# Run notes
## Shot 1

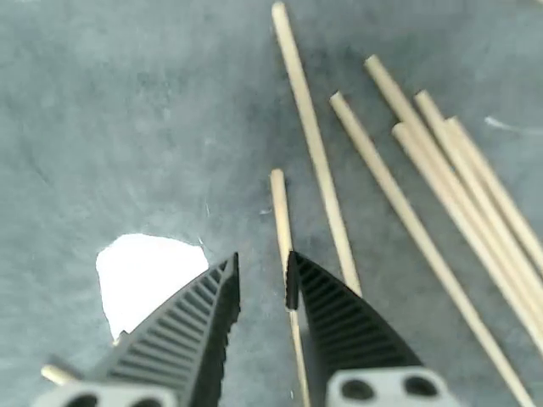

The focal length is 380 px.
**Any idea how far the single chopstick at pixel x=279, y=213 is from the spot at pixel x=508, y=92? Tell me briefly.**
Roughly 9.4 cm in a straight line.

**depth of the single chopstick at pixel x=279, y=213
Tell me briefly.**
Depth: 15.5 cm.

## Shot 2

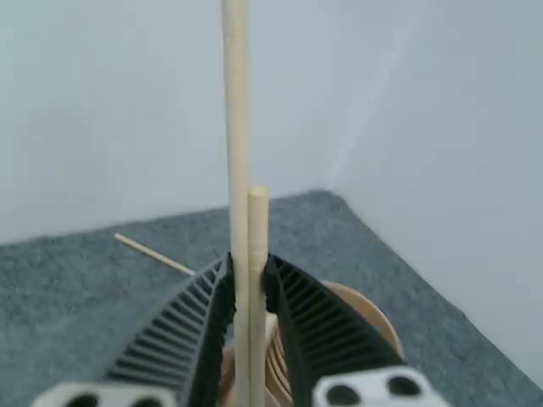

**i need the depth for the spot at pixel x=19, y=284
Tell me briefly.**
Somewhere near 30.1 cm.

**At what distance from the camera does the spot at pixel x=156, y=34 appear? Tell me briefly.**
Approximately 37.3 cm.

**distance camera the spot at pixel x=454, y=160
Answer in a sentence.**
I'd say 55.0 cm.

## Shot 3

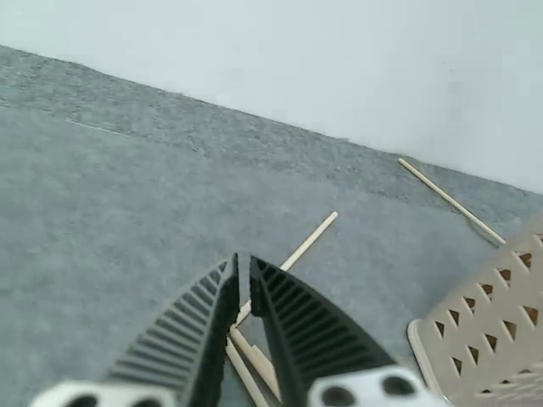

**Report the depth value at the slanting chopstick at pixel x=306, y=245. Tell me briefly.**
Maybe 26.6 cm.

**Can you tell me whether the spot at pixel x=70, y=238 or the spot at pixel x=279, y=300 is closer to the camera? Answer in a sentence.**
It looks like the spot at pixel x=279, y=300 is nearer.

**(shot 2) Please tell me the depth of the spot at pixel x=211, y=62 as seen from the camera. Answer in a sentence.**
It's 43.1 cm away.

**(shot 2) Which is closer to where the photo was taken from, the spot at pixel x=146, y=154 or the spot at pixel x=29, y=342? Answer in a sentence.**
The spot at pixel x=29, y=342 is in front.

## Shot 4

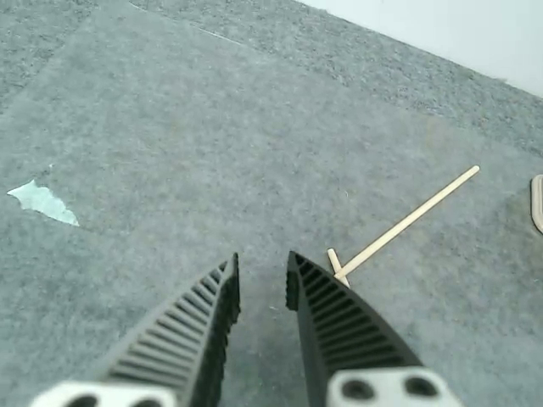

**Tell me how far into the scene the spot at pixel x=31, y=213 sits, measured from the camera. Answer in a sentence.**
I'd estimate 18.4 cm.

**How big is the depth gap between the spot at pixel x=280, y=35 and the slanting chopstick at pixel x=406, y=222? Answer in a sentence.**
It's 6.1 cm farther away.

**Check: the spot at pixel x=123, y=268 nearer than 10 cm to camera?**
no

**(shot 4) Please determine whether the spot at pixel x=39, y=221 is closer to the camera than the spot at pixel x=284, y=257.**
yes

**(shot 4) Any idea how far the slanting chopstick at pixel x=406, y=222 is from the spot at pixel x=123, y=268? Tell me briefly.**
approx 17.1 cm

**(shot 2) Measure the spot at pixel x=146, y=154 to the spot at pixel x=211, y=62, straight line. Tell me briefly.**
Just about 13.2 cm.

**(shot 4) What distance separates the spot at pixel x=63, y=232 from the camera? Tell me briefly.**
Approximately 18.5 cm.

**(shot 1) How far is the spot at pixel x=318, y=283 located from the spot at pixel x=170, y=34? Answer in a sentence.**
They're about 9.8 cm apart.

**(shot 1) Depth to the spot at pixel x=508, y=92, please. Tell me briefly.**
Somewhere near 13.8 cm.

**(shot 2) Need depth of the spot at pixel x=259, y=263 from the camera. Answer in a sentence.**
I'd say 13.0 cm.

